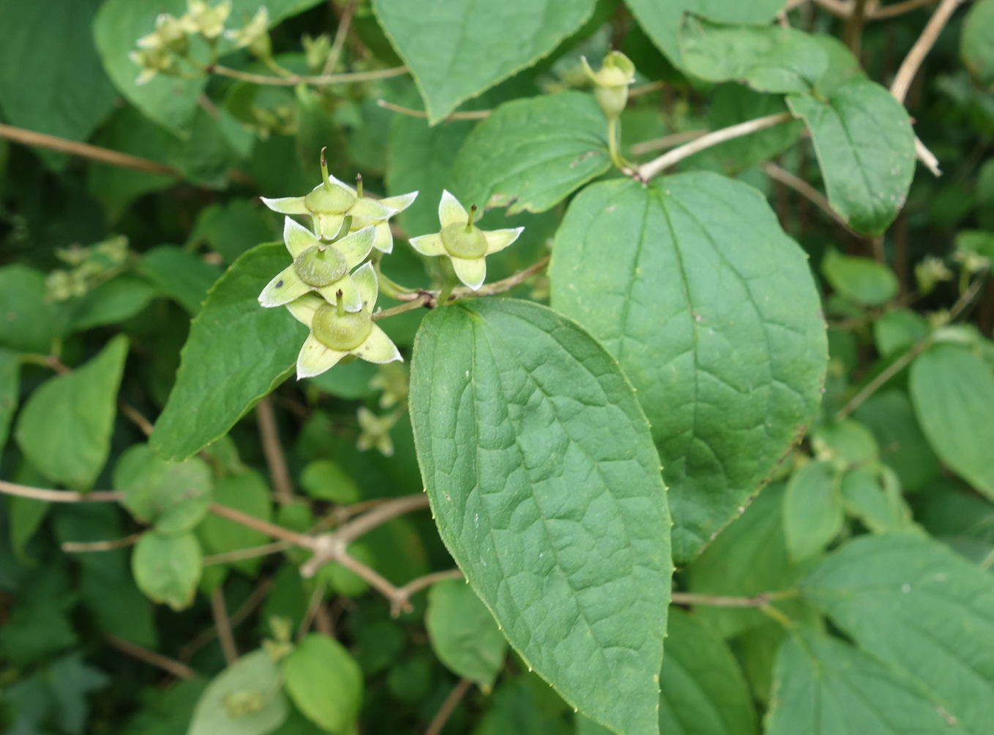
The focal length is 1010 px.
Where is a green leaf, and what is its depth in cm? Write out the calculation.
Pixel: (697, 330)
Edge pixels: (647, 187), (755, 491)
Size in the image = √((755 − 647)² + (491 − 187)²) = 323 px
Physical size ≈ 5.4 cm
Depth = focal length × physical size / size in the image = 1010 × 5.4 / 323 = 16.9 cm
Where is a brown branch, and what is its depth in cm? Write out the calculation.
Pixel: (708, 142)
Edge pixels: (637, 172), (788, 113)
Size in the image = √((788 − 637)² + (172 − 113)²) = 162 px
Physical size ≈ 3.2 cm
Depth = focal length × physical size / size in the image = 1010 × 3.2 / 162 = 20.0 cm
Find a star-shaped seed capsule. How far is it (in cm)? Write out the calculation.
Pixel: (344, 205)
Edge pixels: (263, 197), (402, 211)
Size in the image = √((402 − 263)² + (211 − 197)²) = 140 px
Physical size ≈ 2.1 cm
Depth = focal length × physical size / size in the image = 1010 × 2.1 / 140 = 15.2 cm
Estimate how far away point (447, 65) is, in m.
0.188
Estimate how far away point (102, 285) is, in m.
0.291
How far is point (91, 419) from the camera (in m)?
0.254
